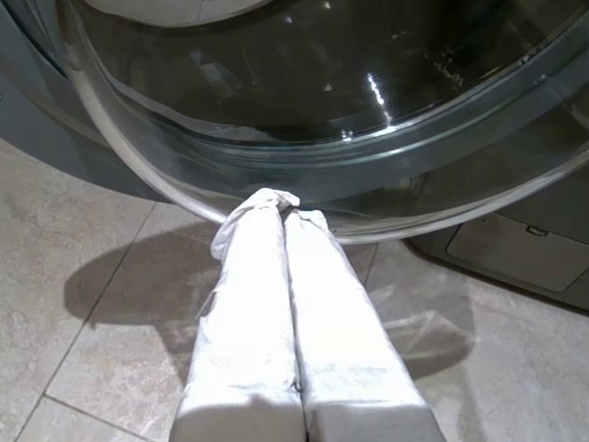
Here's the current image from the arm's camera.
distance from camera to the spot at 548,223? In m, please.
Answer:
0.735 m
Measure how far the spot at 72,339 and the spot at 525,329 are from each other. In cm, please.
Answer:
62.0 cm
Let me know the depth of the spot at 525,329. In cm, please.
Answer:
83.6 cm
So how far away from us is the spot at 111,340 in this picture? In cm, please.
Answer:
74.6 cm
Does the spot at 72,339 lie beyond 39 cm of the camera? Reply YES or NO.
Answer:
YES
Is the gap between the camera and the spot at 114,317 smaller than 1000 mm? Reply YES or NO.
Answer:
YES
